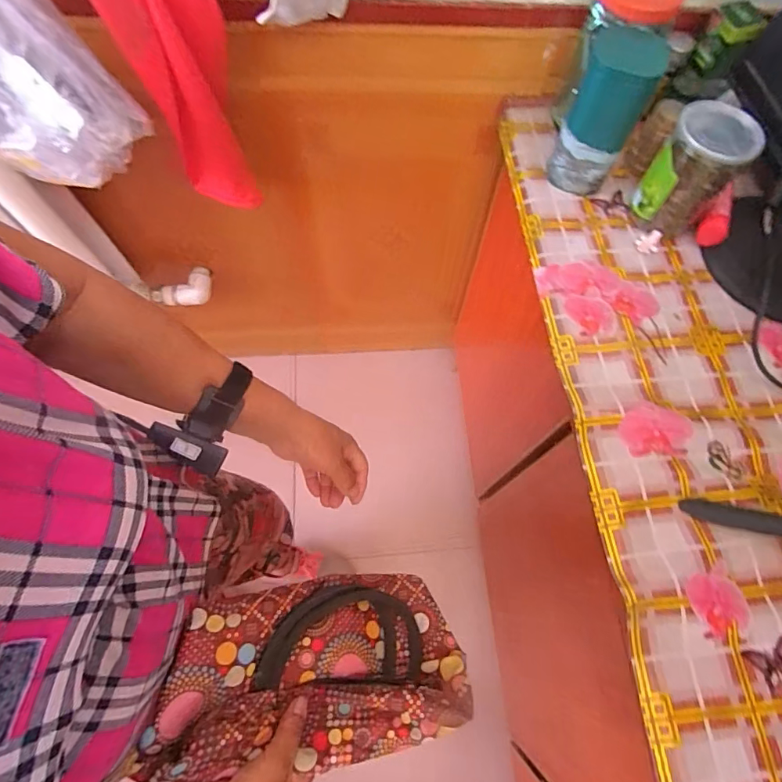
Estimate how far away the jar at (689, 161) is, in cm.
53.6
